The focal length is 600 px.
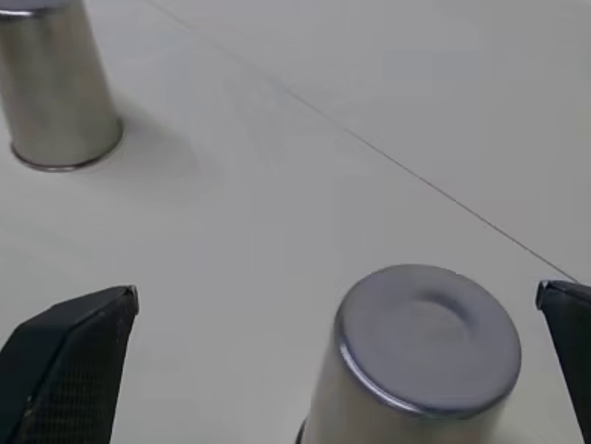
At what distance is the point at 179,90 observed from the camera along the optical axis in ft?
1.163

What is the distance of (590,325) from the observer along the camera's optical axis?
0.289 ft

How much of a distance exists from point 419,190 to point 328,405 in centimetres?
16.8

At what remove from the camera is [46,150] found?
29.3 cm

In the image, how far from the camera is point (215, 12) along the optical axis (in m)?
0.422

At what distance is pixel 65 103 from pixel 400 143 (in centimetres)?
17.3

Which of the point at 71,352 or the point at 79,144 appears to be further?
the point at 79,144

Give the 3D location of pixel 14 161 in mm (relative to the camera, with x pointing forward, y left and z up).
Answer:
(303, 144, 31)

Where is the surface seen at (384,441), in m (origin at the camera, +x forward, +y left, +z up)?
(0.146, -0.022, -0.054)

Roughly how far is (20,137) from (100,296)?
0.745ft

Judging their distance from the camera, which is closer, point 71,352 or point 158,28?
point 71,352

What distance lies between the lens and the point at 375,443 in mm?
148

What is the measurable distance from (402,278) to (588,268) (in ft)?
0.505

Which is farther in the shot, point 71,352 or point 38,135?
point 38,135

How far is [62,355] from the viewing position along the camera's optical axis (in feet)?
0.230

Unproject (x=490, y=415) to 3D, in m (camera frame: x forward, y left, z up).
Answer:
(0.142, -0.047, -0.046)

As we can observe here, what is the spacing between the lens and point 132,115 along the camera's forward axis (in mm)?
335

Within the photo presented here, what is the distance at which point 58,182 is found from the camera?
0.964 feet

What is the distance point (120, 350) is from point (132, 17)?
0.366 meters

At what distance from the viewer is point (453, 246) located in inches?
10.99

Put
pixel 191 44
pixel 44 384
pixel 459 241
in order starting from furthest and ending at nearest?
1. pixel 191 44
2. pixel 459 241
3. pixel 44 384

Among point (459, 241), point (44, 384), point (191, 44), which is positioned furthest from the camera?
point (191, 44)
